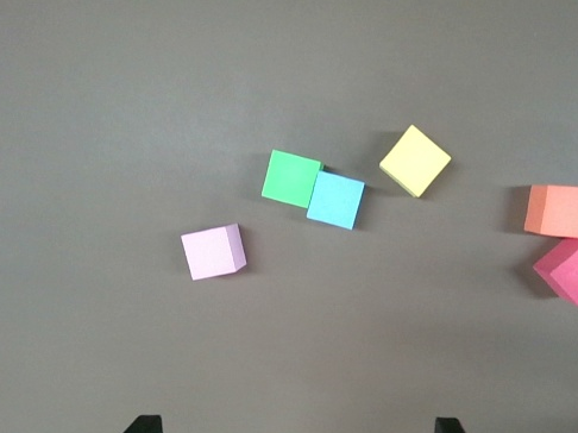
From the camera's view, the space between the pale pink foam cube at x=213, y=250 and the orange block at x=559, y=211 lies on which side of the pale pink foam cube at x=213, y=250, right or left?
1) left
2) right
2)
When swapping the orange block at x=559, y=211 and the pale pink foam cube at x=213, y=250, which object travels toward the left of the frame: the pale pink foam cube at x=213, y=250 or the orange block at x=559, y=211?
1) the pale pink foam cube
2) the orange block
2)
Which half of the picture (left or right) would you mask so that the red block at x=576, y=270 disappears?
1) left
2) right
2)
